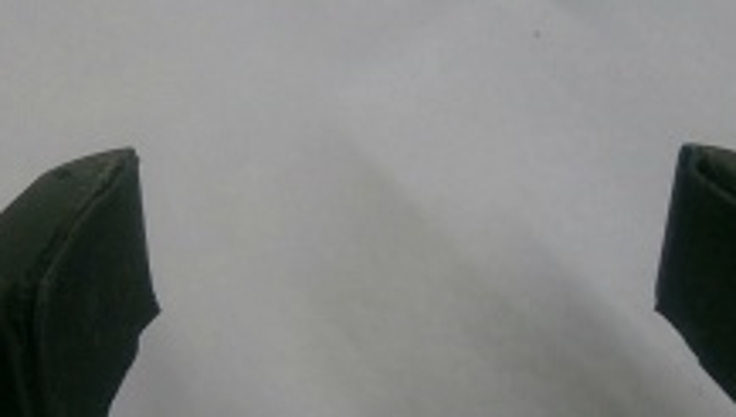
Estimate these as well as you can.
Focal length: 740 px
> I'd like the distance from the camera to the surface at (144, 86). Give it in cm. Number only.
16.7
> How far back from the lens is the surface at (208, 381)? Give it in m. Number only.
0.134
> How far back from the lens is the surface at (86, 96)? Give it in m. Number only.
0.168
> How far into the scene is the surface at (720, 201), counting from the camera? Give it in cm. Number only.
8.6
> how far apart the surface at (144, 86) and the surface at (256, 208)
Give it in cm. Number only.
4.4
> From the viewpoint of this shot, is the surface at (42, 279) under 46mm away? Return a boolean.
false
